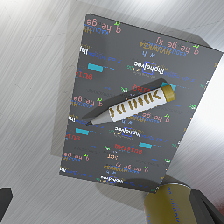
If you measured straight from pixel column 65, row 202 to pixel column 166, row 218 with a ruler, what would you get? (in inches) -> around 5.7 in
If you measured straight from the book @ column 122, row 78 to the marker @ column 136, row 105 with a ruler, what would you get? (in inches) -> around 1.1 in
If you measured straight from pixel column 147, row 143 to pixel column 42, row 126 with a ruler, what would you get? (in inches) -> around 4.8 in
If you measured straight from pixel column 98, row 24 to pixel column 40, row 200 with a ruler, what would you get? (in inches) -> around 9.9 in
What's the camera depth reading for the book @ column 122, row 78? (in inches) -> around 7.0 in
